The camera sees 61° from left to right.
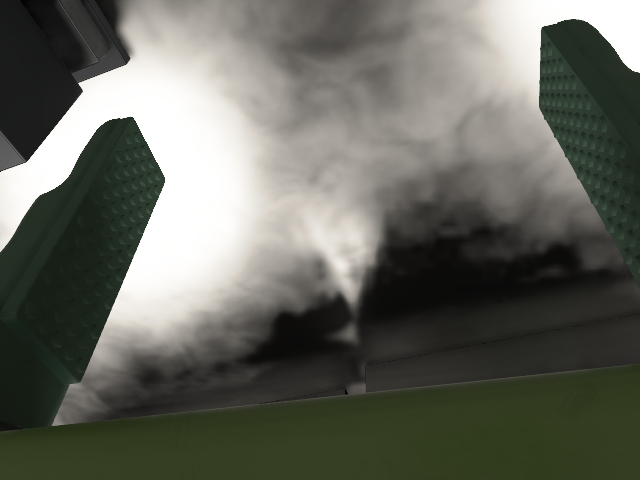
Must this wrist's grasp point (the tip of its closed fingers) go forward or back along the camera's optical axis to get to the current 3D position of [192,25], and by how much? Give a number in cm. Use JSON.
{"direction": "forward", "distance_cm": 27.1}

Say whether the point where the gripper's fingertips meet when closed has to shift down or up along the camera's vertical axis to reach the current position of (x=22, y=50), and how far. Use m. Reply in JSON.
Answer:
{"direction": "up", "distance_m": 0.093}

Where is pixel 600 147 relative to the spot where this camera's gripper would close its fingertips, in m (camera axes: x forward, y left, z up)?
(-0.044, -0.048, -0.017)

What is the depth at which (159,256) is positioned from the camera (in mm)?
578

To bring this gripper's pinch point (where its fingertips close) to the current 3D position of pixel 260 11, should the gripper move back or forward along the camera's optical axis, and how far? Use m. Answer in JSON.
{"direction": "forward", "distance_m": 0.263}

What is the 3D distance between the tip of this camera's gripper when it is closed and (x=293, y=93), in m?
0.319

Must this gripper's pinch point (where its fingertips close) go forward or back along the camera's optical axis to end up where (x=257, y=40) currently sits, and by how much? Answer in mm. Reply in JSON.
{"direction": "forward", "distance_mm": 277}

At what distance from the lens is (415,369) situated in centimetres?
66.2

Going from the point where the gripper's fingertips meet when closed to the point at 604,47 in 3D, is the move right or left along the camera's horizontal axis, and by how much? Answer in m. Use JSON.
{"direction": "right", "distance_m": 0.055}

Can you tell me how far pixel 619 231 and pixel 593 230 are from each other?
0.490 m

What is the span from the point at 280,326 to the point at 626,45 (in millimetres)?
446

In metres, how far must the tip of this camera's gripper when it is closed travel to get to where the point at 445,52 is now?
0.315

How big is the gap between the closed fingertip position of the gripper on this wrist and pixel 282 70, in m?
0.312

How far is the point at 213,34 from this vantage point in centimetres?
41.8

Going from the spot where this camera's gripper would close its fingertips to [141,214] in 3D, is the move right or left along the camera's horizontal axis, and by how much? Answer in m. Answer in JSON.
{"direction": "left", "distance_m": 0.049}

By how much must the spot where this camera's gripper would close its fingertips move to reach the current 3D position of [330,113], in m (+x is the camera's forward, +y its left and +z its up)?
(0.317, -0.006, 0.074)

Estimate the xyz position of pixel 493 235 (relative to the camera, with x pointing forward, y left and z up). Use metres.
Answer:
(0.542, -0.175, 0.005)

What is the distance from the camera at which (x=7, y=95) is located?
33.8cm

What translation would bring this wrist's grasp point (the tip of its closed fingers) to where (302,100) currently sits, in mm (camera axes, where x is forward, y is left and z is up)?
(310, 18, 83)

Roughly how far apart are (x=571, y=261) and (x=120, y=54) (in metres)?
0.472
